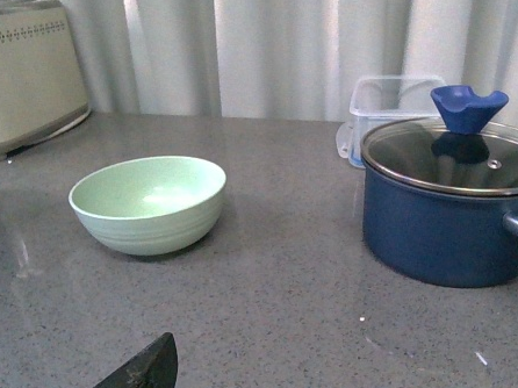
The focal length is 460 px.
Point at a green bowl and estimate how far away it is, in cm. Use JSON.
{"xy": [141, 191], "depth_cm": 46.9}
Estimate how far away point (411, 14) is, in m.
0.69
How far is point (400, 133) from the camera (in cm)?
42.1
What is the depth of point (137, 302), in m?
0.36
